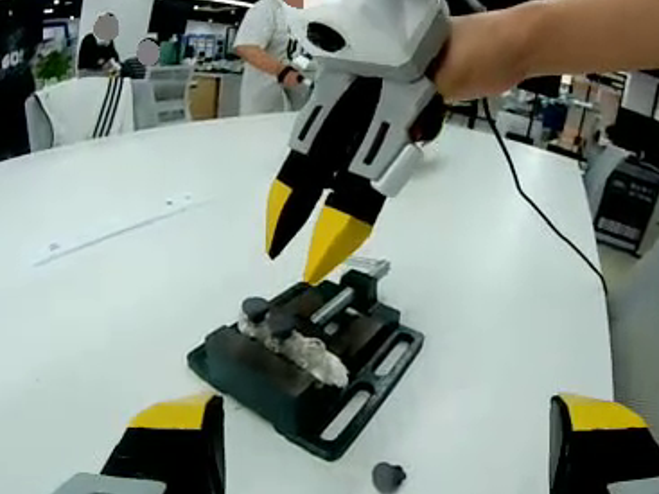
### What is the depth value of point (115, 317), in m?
About 0.305 m.

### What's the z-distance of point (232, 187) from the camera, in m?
Depth: 0.630 m.

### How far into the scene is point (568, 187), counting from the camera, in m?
I'd say 0.947 m.

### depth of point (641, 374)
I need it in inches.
Estimated at 10.1 in.

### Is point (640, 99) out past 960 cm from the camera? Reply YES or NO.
NO.

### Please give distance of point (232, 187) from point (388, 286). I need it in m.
About 0.353 m, straight-line.

